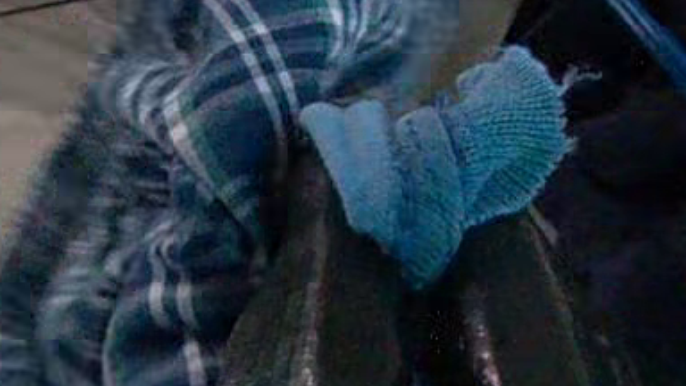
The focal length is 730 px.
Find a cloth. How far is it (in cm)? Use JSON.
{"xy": [458, 165], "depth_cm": 7.0}
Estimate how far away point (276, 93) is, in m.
0.093
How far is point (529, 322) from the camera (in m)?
0.062
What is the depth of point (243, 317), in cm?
6.7
